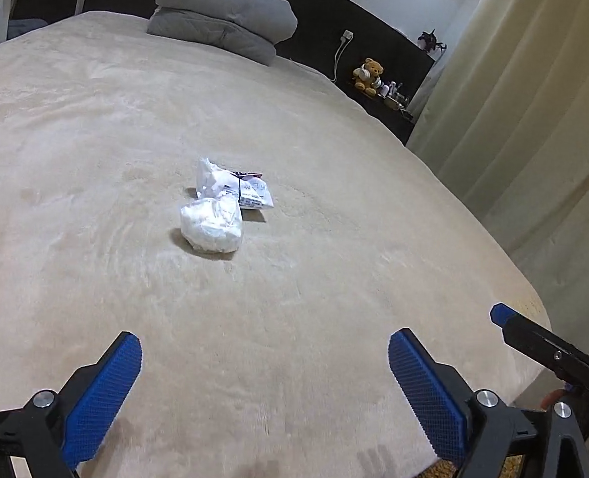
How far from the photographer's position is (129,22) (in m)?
1.04

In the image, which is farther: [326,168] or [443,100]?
[443,100]

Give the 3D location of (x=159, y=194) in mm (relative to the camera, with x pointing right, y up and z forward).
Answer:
(-132, 45, 282)

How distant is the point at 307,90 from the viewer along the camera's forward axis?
1.10 meters

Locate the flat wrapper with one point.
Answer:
(253, 190)

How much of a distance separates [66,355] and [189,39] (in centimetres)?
140.2

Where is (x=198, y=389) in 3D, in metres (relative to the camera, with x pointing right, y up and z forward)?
(-0.059, -0.095, 0.172)

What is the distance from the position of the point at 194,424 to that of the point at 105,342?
0.247ft

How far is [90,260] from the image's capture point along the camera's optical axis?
0.622ft

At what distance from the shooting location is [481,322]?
0.41m

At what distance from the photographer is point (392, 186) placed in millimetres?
641

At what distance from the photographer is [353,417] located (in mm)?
212

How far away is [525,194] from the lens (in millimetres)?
1187

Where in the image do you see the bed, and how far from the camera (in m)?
[15,216], 0.172 m

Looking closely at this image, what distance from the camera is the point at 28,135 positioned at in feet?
0.79

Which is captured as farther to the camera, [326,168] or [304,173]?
[326,168]

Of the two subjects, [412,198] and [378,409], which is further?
[412,198]

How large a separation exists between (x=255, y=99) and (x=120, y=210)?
1.711 ft

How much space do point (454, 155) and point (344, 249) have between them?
5.861ft

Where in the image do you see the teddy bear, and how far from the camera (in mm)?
(369, 74), 1880 mm
